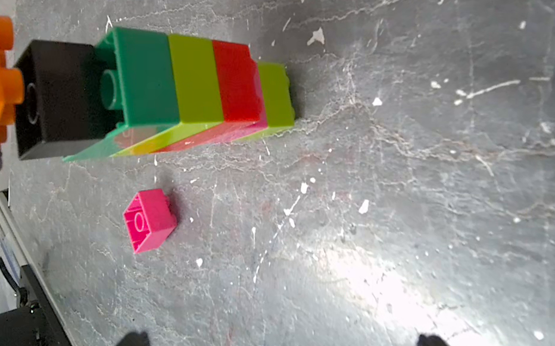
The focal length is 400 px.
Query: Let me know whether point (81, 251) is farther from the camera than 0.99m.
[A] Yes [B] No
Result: [B]
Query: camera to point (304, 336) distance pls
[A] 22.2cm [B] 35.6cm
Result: [A]
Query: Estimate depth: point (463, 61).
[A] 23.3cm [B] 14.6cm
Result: [B]
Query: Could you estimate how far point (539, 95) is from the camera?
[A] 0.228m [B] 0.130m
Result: [B]
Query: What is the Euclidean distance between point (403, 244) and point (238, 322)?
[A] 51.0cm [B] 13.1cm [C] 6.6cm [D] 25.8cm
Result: [B]
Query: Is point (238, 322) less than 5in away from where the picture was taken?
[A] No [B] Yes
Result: [A]
